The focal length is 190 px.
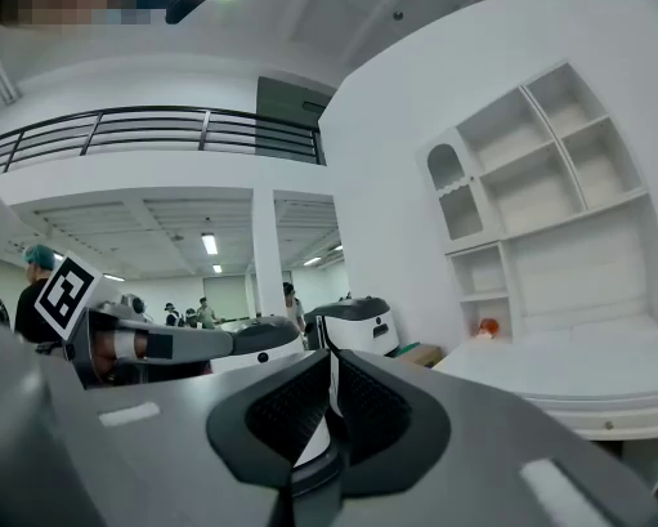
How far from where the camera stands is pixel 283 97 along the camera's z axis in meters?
3.396

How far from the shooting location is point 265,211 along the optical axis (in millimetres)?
1875

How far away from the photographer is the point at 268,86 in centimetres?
304.8

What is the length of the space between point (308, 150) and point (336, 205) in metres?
1.044

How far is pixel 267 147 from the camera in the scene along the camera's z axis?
7.287 feet

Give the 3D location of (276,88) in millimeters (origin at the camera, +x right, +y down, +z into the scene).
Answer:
(-1138, -3584, 3122)

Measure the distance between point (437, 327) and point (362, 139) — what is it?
1.815m

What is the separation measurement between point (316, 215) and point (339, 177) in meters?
1.309

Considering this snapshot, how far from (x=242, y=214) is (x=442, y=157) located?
8.799ft

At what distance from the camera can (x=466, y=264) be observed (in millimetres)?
992

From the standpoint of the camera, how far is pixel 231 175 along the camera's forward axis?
5.734 feet

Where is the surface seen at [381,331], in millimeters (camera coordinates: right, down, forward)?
(365, 480, 1294)

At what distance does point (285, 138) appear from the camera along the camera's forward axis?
2.393m

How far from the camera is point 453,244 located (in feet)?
2.857

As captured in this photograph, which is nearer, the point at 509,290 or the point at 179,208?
the point at 509,290

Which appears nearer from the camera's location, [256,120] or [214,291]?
[256,120]

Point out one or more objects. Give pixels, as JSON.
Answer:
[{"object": "white desk", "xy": [573, 383]}]
